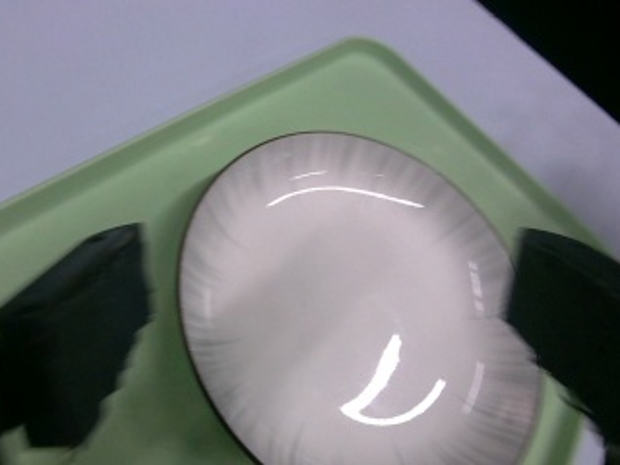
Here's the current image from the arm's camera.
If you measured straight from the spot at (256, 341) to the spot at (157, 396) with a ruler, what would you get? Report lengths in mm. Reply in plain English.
Roughly 47 mm in a straight line.
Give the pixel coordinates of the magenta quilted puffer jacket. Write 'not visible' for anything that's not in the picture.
not visible
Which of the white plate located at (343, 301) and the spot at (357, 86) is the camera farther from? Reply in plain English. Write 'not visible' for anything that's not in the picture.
That would be the spot at (357, 86).
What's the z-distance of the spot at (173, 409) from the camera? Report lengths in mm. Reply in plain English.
I'd estimate 167 mm.
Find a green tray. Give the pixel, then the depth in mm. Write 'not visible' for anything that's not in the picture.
(121, 198), 199 mm
